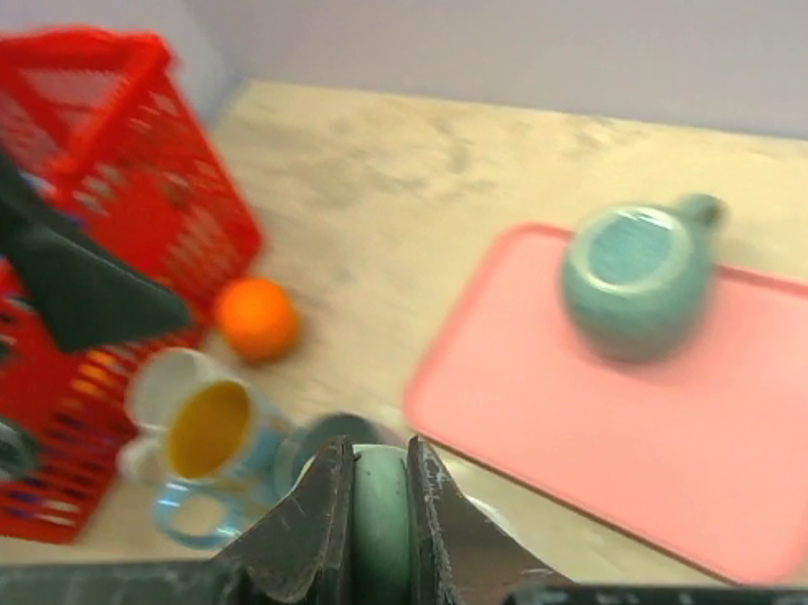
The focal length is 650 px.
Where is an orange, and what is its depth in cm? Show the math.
Location: (256, 319)
Edge pixels: (238, 281), (276, 358)
Apparent size = √((276 - 238)² + (358 - 281)²) = 86 px
True size ≈ 7.9 cm
Depth = focal length · true size / apparent size = 650 · 7.9 / 86 = 59.7 cm
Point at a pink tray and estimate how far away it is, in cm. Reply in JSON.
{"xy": [709, 452], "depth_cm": 44.4}
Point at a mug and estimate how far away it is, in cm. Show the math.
Location: (223, 435)
Edge pixels: (156, 523), (274, 409)
Apparent size = √((274 - 156)² + (523 - 409)²) = 164 px
True size ≈ 12.3 cm
Depth = focal length · true size / apparent size = 650 · 12.3 / 164 = 48.8 cm
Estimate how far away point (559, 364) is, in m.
0.519
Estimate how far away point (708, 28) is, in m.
0.500
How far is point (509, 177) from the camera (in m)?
0.636
